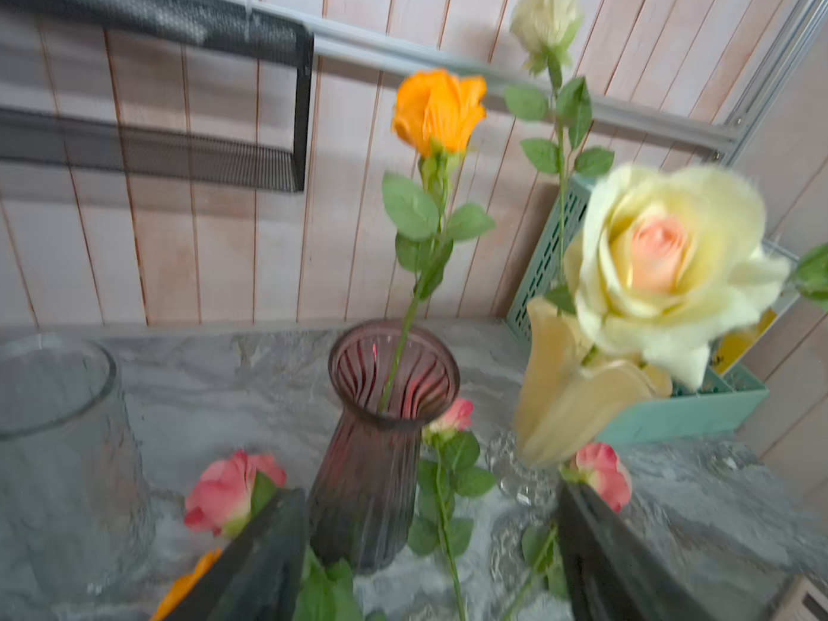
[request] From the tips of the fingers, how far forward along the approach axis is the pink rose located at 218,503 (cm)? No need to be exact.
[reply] 17
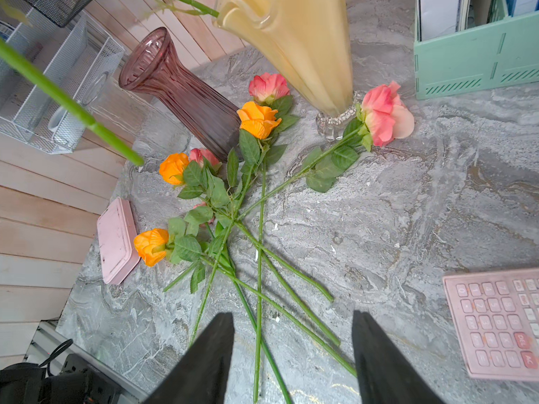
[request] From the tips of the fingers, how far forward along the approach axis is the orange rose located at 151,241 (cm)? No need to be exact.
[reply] 30
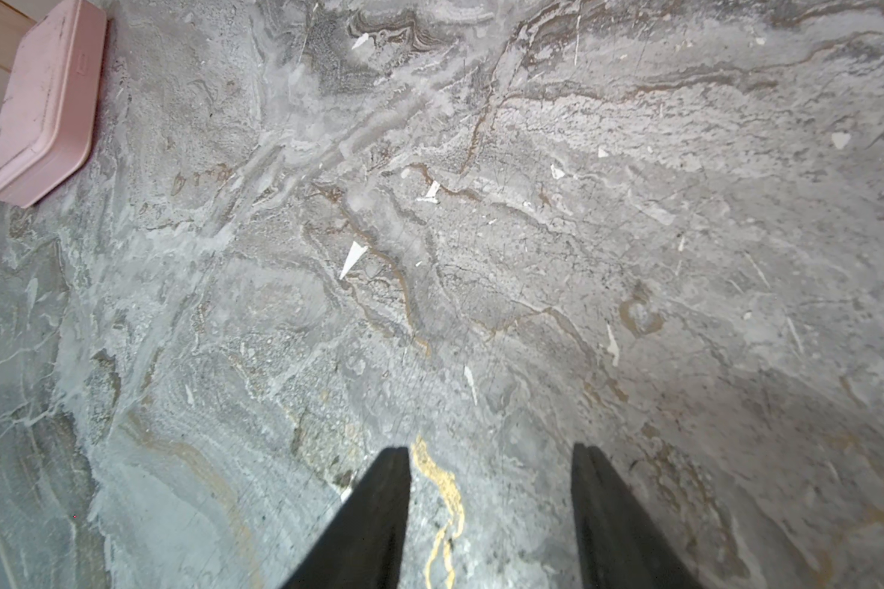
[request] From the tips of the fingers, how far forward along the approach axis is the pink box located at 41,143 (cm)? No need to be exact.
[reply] 25
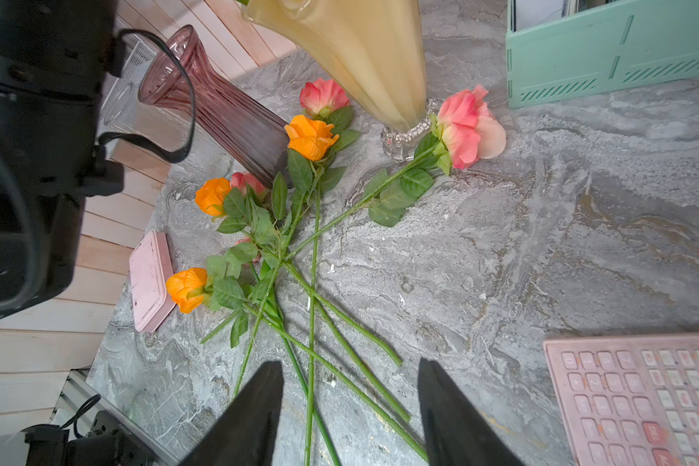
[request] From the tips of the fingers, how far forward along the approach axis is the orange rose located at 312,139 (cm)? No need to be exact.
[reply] 31
